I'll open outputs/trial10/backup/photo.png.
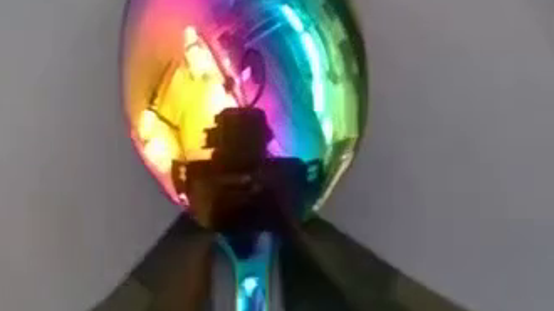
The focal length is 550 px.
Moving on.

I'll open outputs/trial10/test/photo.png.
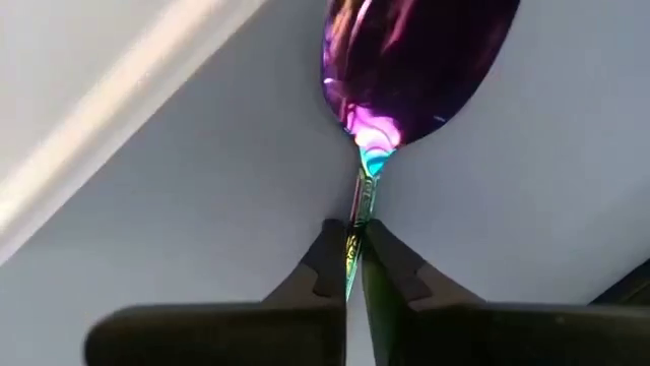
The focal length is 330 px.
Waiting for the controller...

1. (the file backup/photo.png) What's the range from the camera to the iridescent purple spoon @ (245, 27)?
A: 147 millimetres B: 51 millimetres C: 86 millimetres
C
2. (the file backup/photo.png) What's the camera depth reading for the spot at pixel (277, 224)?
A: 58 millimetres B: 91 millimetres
B
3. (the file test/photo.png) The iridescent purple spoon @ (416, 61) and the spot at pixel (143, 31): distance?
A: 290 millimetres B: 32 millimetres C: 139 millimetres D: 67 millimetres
D
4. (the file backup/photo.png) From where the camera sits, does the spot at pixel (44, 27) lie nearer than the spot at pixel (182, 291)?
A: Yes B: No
B
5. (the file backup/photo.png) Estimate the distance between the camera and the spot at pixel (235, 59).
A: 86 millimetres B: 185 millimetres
A
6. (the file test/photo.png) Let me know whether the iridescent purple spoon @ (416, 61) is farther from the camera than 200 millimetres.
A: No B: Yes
A
